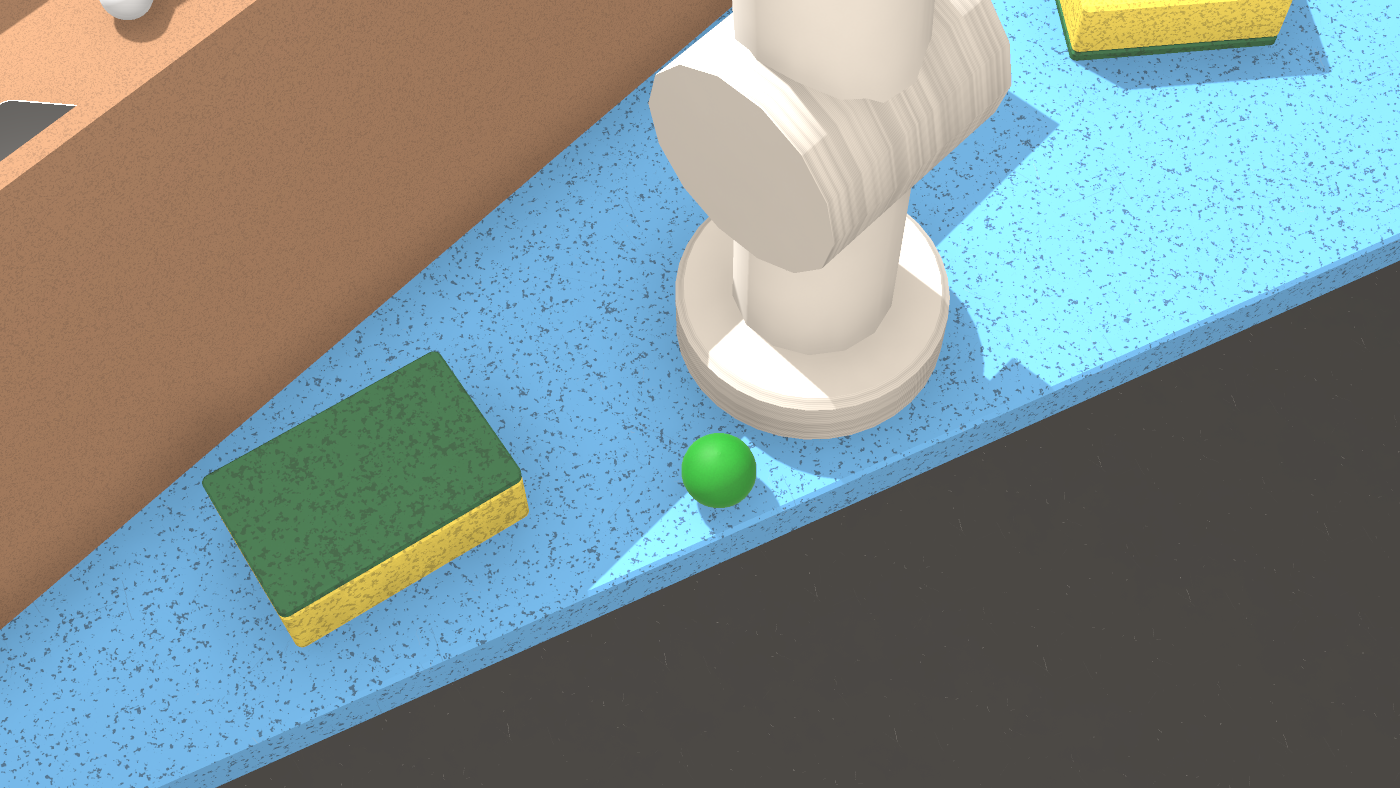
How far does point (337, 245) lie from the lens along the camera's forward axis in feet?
2.517

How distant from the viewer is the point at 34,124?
866 millimetres

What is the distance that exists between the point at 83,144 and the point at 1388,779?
4.697 feet

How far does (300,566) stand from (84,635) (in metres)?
0.108

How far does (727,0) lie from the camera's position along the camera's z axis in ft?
2.977

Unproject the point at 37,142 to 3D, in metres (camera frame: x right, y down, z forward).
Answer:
(-0.227, -0.086, 0.600)

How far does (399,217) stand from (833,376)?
0.685 ft

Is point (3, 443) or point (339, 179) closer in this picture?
point (3, 443)

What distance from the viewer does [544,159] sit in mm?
862

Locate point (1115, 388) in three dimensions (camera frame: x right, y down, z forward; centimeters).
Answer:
(44.2, -0.6, 186.5)

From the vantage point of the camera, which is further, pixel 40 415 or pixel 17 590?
pixel 17 590

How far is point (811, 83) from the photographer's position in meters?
0.615

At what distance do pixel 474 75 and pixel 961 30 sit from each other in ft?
0.763

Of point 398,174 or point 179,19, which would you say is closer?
point 398,174

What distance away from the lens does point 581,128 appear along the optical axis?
0.871 meters

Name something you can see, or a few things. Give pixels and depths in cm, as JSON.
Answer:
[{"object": "ball", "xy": [719, 470], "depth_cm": 74.8}]

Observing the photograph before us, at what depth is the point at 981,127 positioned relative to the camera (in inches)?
34.49

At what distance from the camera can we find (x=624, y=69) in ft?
2.849
